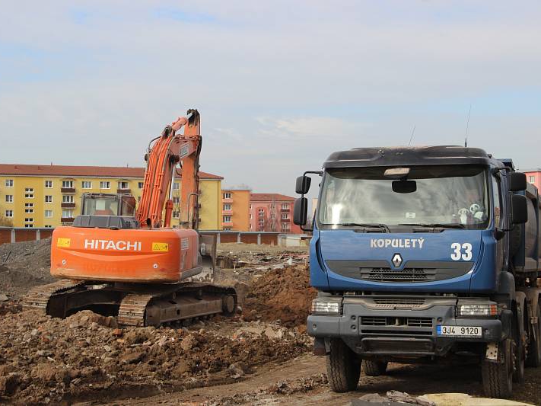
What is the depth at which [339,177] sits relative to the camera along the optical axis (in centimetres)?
859

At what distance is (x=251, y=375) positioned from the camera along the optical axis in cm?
1080

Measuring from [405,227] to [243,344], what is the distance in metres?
5.26

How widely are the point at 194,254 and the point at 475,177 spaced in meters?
7.82

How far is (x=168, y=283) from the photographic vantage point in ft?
47.3

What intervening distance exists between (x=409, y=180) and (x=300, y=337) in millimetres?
6177

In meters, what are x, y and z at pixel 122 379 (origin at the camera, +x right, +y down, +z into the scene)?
(-2.02, 2.42, 9.68)

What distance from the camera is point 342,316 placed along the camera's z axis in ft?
26.7

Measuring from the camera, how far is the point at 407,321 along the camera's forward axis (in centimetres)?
798

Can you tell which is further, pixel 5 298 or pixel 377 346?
pixel 5 298

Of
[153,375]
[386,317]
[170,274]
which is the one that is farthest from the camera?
[170,274]

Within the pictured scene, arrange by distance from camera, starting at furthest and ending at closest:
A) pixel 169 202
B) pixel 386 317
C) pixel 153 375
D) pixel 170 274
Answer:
1. pixel 169 202
2. pixel 170 274
3. pixel 153 375
4. pixel 386 317

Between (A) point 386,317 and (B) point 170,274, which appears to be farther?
(B) point 170,274

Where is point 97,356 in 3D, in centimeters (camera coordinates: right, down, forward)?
(-265, 234, 1080)

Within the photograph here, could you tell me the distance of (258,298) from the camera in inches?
774

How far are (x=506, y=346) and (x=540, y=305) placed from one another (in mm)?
3808

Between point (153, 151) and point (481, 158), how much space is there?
8854 millimetres

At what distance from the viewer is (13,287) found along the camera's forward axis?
20269mm

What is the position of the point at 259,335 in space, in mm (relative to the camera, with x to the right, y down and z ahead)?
(-222, 2569, 13703)

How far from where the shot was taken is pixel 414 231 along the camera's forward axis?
8.01 m

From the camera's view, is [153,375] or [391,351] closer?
[391,351]

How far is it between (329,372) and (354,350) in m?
0.78

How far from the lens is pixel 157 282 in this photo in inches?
528
